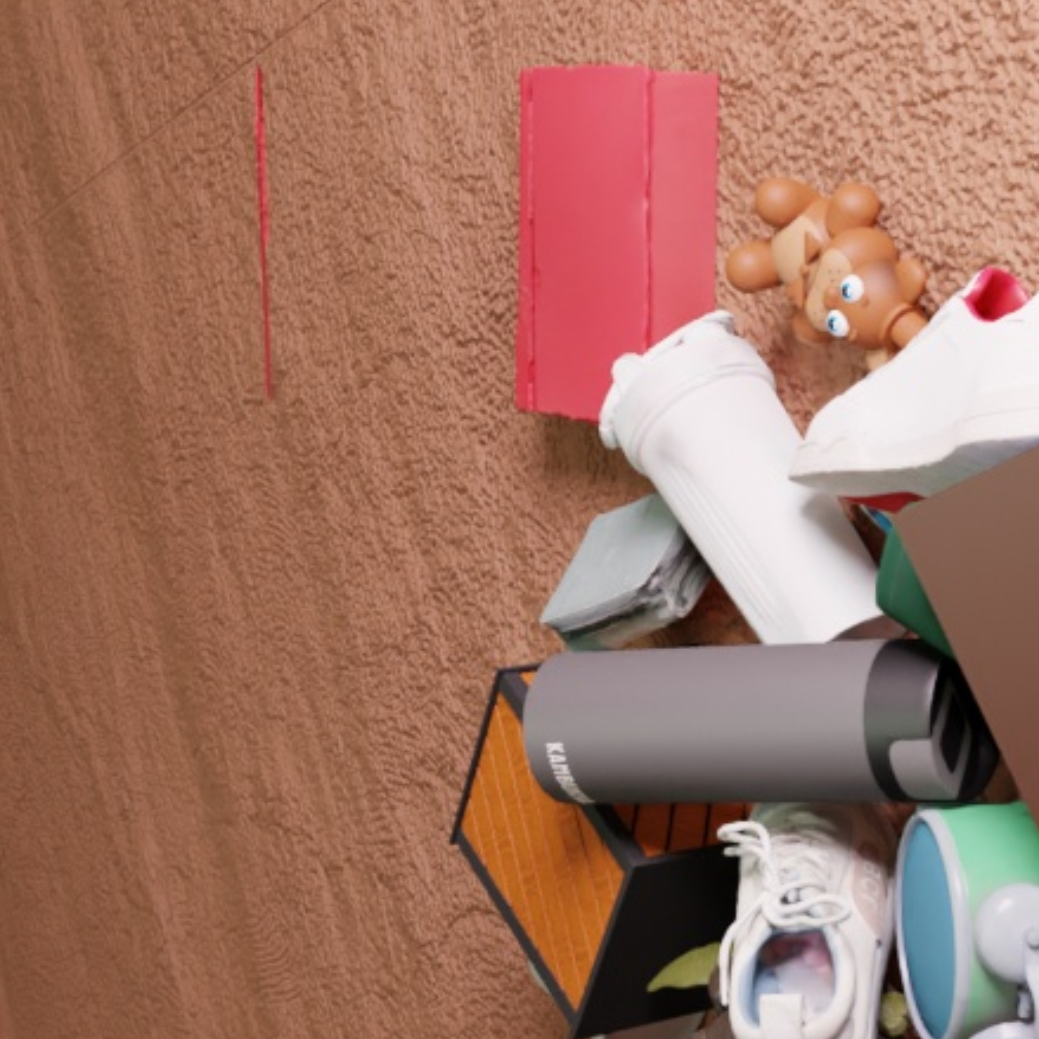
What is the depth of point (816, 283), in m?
1.101
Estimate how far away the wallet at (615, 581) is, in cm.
130.7
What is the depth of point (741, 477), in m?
1.150
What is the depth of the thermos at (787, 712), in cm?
112.0
